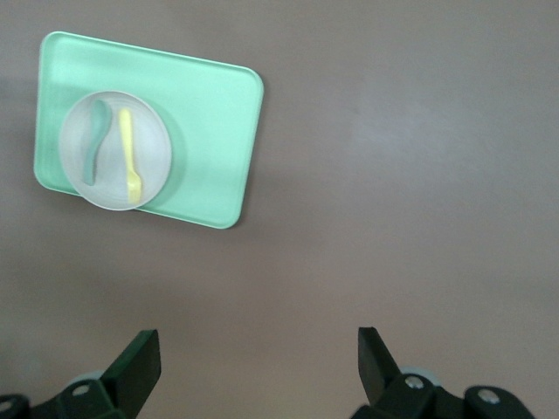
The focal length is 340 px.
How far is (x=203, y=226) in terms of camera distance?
590 millimetres

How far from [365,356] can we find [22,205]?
0.719 meters

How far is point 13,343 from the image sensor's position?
68.3 cm

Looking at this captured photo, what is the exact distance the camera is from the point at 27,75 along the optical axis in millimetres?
581

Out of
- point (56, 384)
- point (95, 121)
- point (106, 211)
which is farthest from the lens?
point (56, 384)

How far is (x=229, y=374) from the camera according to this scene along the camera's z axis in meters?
0.636

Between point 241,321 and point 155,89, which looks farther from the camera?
point 241,321

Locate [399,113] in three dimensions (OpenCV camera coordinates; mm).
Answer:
(182, -151, 519)

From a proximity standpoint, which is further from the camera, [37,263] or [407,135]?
[37,263]

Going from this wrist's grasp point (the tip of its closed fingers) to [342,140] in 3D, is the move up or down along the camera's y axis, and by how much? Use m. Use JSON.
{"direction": "up", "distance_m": 0.171}

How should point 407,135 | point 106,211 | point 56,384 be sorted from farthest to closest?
point 56,384, point 106,211, point 407,135

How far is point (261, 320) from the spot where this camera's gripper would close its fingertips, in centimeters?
46.6

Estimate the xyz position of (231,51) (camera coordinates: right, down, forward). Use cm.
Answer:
(-8.0, -25.4, 53.3)

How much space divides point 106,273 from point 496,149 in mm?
699

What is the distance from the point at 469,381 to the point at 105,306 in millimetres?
676

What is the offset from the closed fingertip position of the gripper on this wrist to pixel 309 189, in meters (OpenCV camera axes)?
(0.057, -0.094, 0.393)

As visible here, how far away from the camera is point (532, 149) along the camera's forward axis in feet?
1.657

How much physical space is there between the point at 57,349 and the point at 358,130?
2.349 feet

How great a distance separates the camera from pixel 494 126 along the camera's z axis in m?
0.506

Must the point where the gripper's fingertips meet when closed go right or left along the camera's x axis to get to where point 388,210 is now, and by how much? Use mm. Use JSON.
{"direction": "right", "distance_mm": 183}

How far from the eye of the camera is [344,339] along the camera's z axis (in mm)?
595

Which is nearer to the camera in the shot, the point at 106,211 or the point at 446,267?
the point at 446,267

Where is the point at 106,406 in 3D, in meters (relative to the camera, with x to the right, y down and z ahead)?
(-0.050, 0.056, 0.095)

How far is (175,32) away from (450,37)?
422 millimetres

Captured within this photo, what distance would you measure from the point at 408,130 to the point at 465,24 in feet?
0.545

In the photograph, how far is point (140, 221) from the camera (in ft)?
1.980

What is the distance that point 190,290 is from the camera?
615 mm
